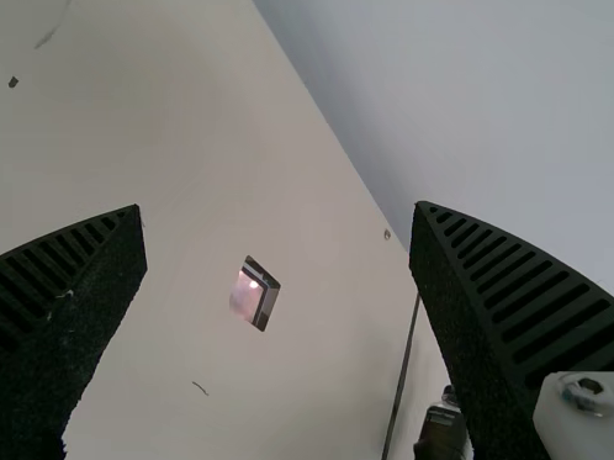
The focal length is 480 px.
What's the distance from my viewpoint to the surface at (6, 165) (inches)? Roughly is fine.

approx. 11 in

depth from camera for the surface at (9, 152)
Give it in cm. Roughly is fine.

approx. 27 cm

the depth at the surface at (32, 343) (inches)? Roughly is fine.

approx. 3 in

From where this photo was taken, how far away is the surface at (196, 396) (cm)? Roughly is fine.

approx. 40 cm

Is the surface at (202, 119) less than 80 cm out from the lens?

yes

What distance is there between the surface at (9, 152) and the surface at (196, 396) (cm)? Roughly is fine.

approx. 23 cm

